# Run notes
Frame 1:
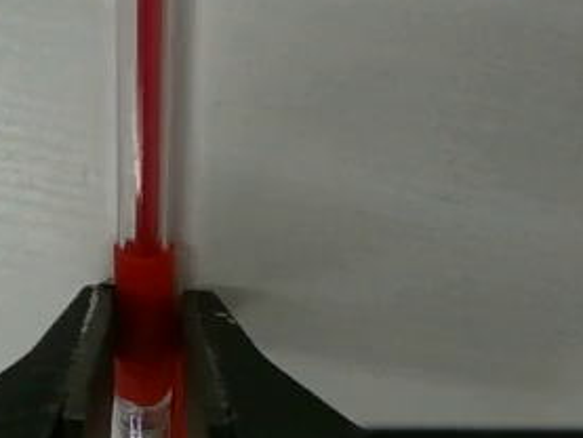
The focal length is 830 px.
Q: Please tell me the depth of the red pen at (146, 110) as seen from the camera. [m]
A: Roughly 0.132 m
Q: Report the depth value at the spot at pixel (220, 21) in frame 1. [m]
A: Roughly 0.128 m
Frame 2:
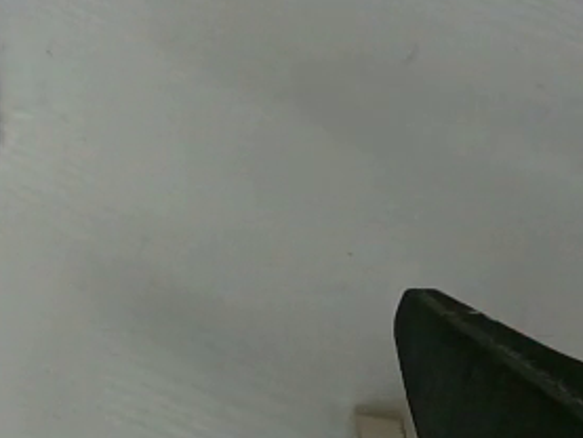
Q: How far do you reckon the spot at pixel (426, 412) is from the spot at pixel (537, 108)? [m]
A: Roughly 0.111 m
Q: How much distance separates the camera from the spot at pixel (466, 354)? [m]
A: Roughly 0.122 m
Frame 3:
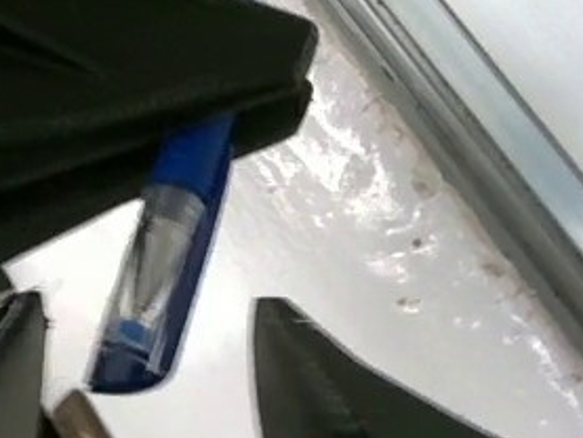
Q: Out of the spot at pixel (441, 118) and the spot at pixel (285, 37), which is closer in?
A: The spot at pixel (285, 37)
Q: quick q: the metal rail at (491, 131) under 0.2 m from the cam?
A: Nope
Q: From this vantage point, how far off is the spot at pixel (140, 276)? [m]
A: Roughly 0.131 m
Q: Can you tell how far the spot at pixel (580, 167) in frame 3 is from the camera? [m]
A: Roughly 0.323 m
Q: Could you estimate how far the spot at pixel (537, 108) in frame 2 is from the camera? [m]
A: Roughly 0.223 m
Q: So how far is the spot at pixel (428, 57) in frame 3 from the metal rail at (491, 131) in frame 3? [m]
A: Roughly 0.040 m
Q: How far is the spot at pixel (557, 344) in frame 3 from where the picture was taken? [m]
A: Roughly 0.362 m
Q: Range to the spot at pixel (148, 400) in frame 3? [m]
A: Roughly 0.657 m
